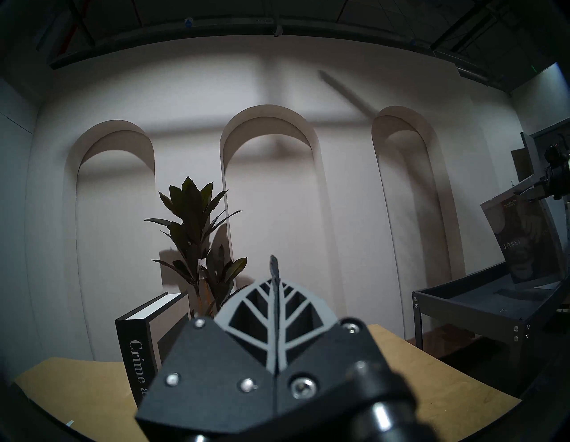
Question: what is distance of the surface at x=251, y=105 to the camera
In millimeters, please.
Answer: 1691mm

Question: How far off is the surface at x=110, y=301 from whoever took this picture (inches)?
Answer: 59.6in

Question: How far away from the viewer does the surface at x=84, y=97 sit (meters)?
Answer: 1.492m

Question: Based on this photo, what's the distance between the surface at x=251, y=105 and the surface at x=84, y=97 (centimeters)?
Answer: 147.7cm

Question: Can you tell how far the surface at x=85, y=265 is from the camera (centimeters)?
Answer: 152.0cm

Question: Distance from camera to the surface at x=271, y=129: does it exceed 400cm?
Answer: no

